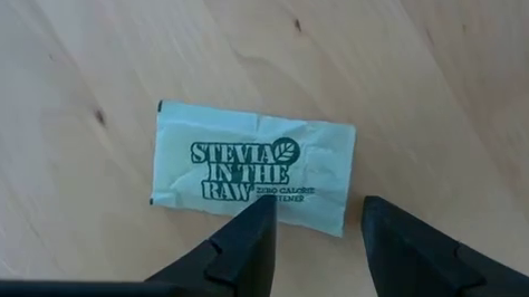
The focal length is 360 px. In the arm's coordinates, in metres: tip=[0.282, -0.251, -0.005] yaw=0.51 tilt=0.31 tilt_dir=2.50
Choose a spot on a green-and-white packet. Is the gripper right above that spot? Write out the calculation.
Green-and-white packet: pixel (250, 178)
Where the gripper would land: (310, 209)
Error right in the picture: about -0.018 m
Error up in the picture: about 0.010 m
Picture right, in the arm's axes = (cos(yaw), sin(yaw)) = (cos(0.51), sin(0.51)) = (0.873, 0.488)
Picture up, in the arm's axes = (-sin(yaw), cos(yaw)) = (-0.488, 0.873)
Move = error right * picture right + error up * picture up = -0.018 * (0.873, 0.488) + 0.010 * (-0.488, 0.873) = (-0.021, 0.000) m
Goal = tip + move = (0.282, -0.251) + (-0.021, 0.000) = (0.261, -0.251) m
Length of the move = sqrt((-0.021)^2 + 0.000^2) = 0.021 m
Lined up (within 0.02 m)? 0.021 >= 0.02, so no
